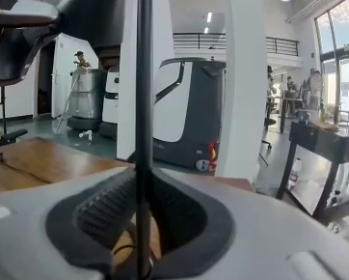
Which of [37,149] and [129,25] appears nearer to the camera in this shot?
[37,149]

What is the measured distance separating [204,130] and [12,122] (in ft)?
11.41

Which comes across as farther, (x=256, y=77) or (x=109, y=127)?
(x=109, y=127)

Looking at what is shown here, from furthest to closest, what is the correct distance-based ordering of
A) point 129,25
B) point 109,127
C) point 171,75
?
point 109,127 > point 171,75 > point 129,25

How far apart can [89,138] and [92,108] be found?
0.65 metres

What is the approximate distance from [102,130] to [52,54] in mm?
2867

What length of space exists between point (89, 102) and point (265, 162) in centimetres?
265.2

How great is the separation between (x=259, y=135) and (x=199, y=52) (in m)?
6.22

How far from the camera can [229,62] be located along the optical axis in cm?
88.0

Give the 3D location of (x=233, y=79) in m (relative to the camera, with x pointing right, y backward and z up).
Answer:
(0.365, -0.806, 0.337)

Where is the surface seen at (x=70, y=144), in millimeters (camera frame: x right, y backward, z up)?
(-1331, -1642, -126)

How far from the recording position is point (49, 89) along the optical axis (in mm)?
2732

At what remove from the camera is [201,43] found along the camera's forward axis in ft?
19.52

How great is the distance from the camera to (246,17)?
0.67 meters

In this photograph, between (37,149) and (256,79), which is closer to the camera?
(37,149)

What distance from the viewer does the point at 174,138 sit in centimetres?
142.7

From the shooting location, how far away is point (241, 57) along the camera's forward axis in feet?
2.46

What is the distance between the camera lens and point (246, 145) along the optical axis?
0.92m

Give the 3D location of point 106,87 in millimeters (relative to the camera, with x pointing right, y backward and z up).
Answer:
(-991, -1870, 741)

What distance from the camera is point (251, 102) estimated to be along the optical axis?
83.0 centimetres

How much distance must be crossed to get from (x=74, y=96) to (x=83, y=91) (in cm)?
22.0

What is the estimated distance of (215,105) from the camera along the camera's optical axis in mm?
1291

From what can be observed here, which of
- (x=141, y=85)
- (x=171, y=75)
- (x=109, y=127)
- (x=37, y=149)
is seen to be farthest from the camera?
(x=109, y=127)
